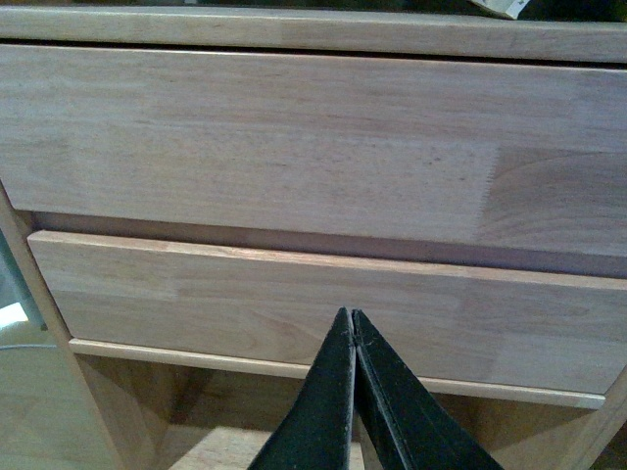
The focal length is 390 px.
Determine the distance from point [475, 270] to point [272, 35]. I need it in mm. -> 215 mm
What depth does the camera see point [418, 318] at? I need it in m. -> 0.319 m
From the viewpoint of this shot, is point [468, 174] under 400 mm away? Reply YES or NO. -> YES
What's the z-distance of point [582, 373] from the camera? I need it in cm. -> 33.5 cm
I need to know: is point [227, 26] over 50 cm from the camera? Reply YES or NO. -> NO
